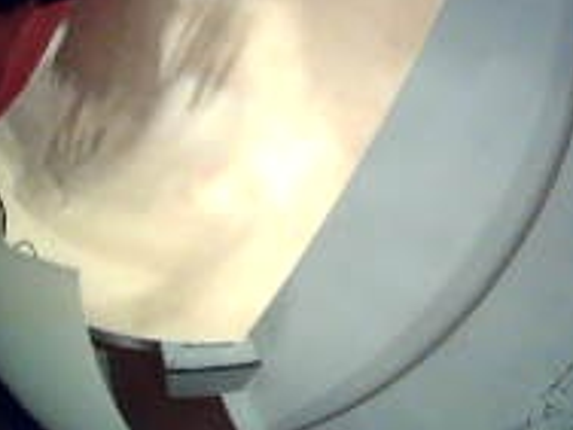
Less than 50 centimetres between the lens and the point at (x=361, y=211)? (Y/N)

N

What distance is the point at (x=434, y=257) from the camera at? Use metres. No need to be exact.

about 0.55 metres

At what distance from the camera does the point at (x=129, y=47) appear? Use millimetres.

about 96 millimetres

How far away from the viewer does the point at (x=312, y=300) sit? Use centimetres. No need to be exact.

about 90 centimetres

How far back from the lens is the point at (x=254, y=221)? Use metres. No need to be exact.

about 0.21 metres

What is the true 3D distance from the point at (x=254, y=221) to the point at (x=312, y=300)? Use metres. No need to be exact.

about 0.77 metres

